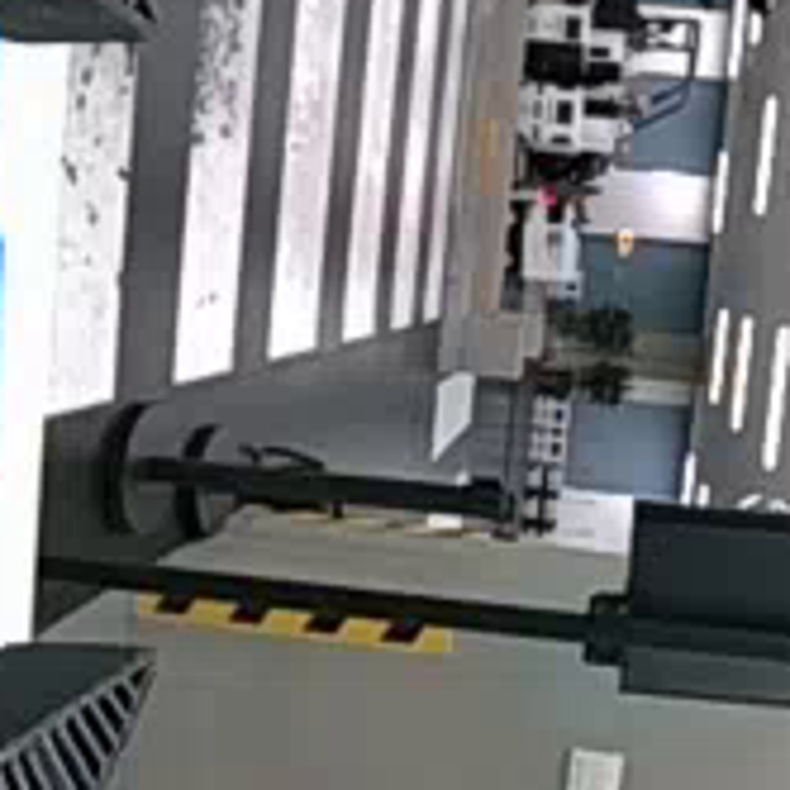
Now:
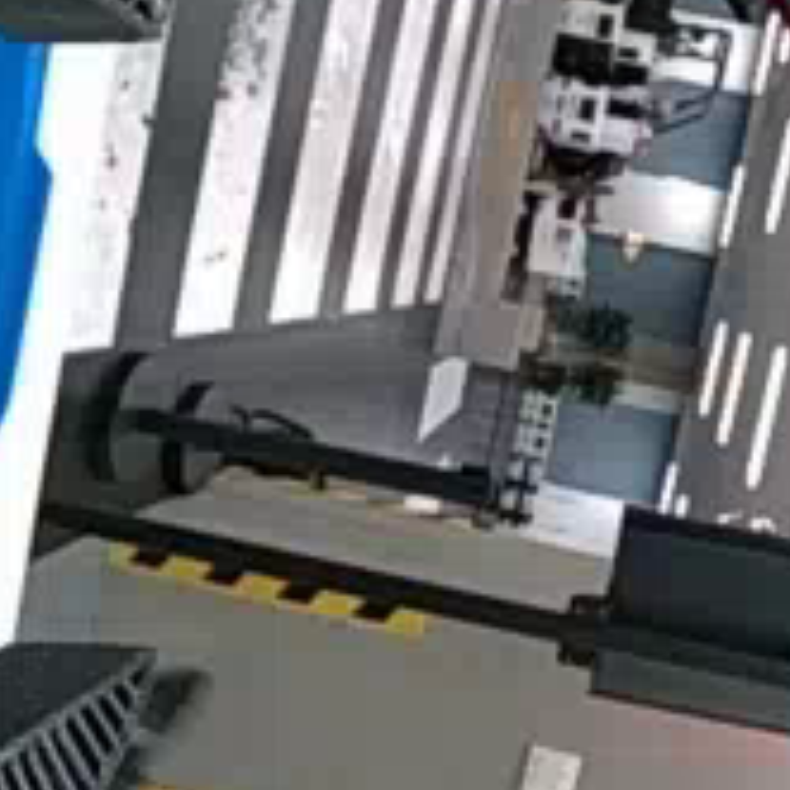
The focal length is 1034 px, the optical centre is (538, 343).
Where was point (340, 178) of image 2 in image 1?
[324, 207]
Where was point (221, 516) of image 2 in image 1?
[240, 556]
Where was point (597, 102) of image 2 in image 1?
[573, 104]
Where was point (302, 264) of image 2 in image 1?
[295, 297]
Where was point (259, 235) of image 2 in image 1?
[249, 274]
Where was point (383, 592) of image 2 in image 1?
[407, 613]
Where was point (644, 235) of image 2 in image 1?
[636, 231]
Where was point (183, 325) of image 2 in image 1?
[183, 371]
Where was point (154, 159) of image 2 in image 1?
[135, 211]
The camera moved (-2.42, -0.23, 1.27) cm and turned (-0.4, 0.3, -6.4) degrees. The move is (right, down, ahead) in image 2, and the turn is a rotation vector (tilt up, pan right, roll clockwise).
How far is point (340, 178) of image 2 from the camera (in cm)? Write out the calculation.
Match in image 1: (324, 207)
Lens distortion: small
Without the rotation = (324, 207) rotated by (0.4, -0.3, 6.4) degrees = (335, 176)
Disparity in x = 335 - 340 = -5 px, too small to triangulate
Depth: about 381.2 cm
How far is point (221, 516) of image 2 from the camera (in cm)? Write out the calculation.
Match in image 1: (240, 556)
Lens distortion: small
Without the rotation = (240, 556) rotated by (0.4, -0.3, 6.4) degrees = (213, 514)
Disparity in x = 213 - 221 = -8 px, too small to triangulate
Depth: about 278.4 cm
